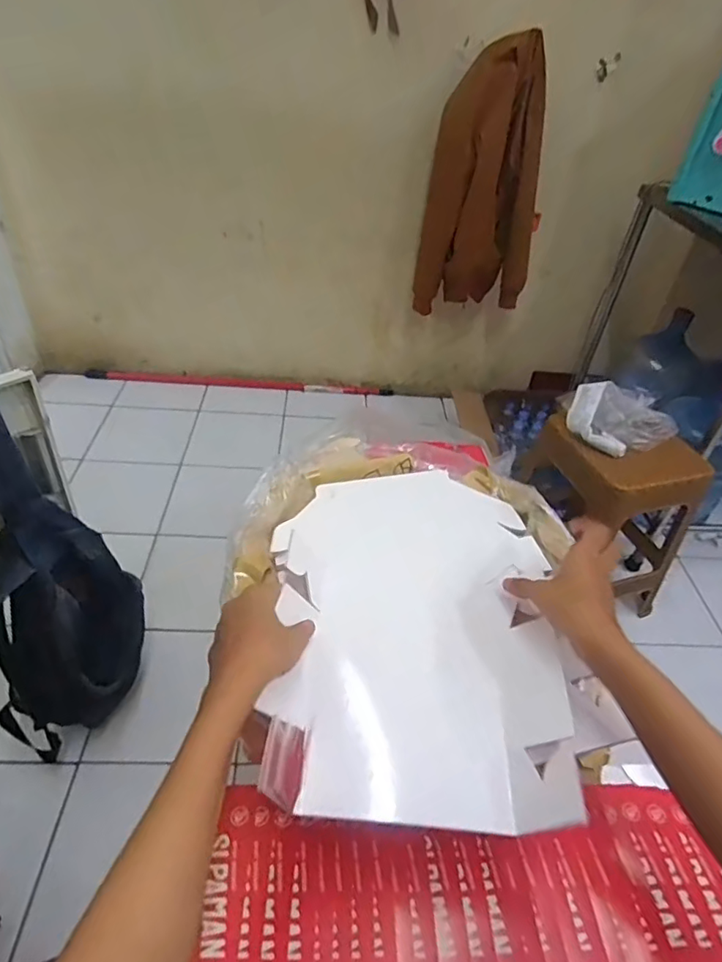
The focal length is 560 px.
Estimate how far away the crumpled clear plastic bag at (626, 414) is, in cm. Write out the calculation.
Opposite edges: (565, 395), (662, 442)
Physical span ≈ 24.1 cm
Span in the image = √((662 − 565)² + (442 − 395)²) = 108 px
Depth = focal length × physical span ÷ span in the image = 560 × 24.1 ÷ 108 = 125.0 cm
